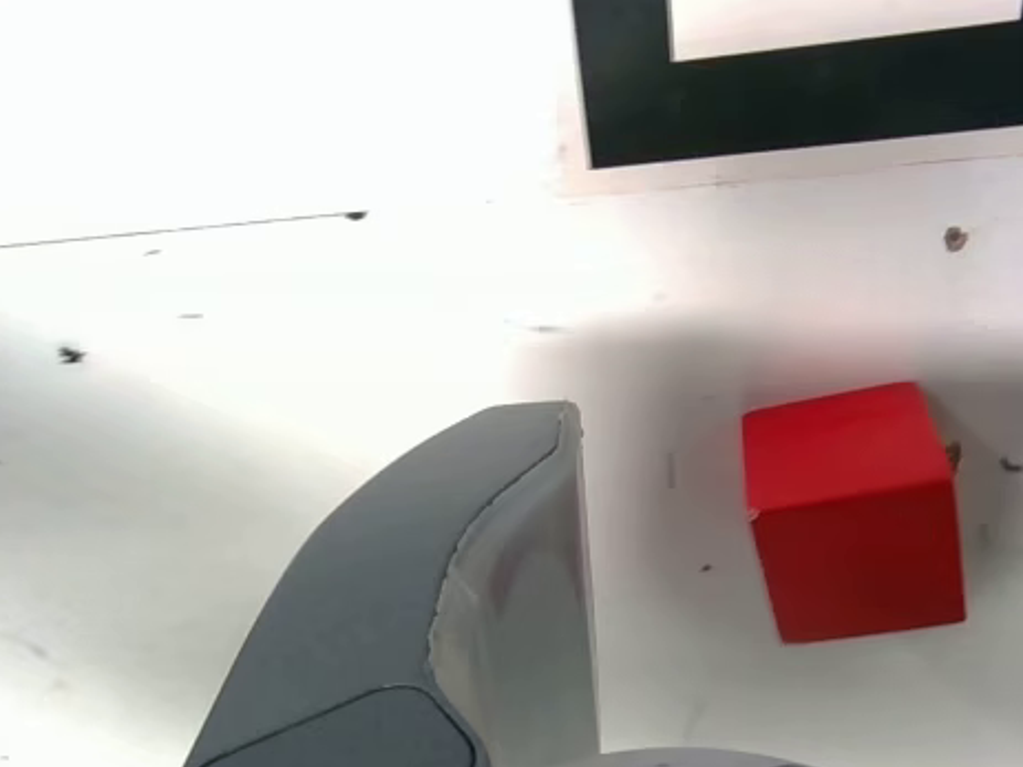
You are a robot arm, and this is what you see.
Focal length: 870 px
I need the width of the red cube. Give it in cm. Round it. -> around 4 centimeters
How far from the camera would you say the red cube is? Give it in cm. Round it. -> around 17 centimeters
